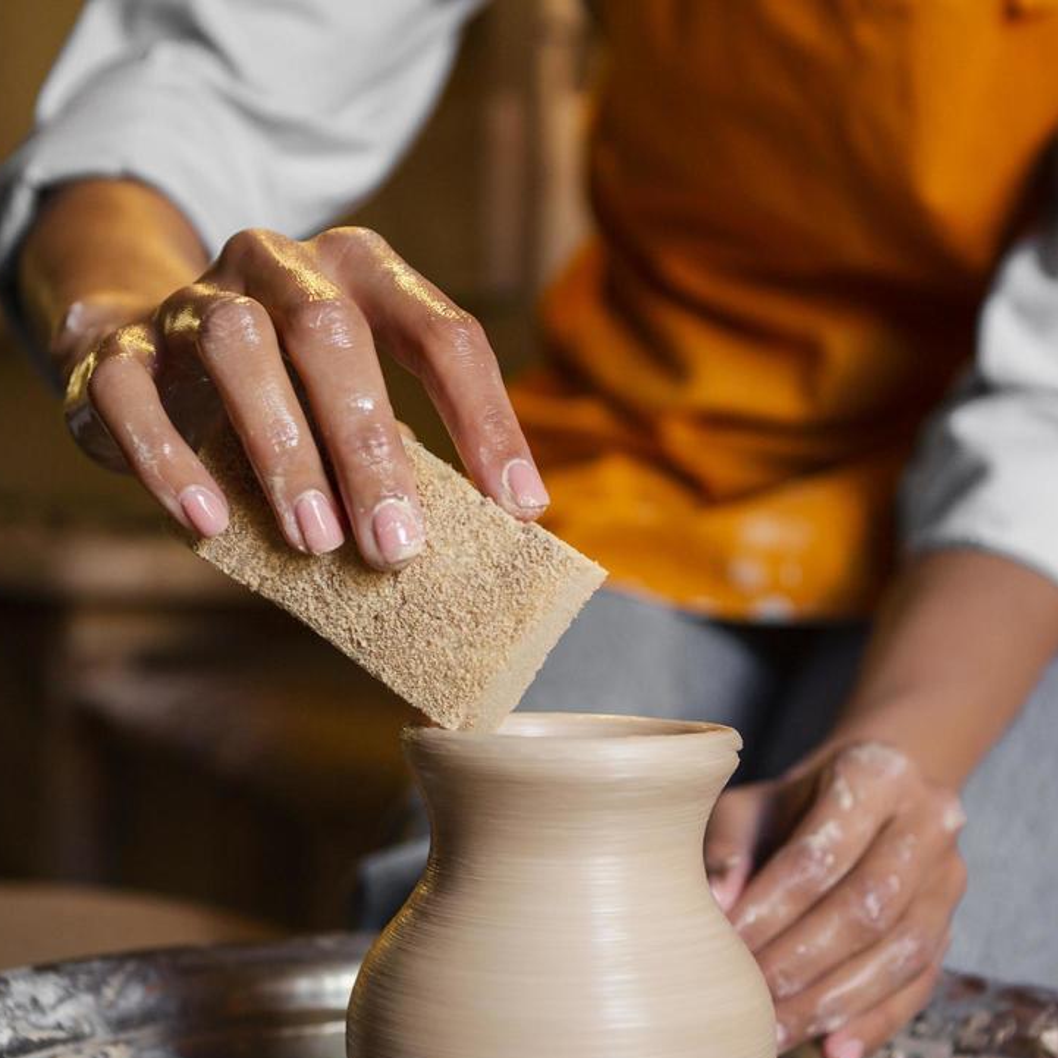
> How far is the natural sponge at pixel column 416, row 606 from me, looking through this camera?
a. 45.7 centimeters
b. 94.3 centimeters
b
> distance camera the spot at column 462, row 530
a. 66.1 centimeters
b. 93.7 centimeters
b
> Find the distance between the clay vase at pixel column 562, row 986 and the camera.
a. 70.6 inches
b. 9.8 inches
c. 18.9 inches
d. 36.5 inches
d
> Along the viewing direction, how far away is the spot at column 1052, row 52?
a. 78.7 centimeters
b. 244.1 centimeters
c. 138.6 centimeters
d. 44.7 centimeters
c
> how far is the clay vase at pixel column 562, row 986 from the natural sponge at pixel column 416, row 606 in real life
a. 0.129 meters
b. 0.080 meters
a
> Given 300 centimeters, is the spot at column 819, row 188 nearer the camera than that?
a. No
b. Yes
b
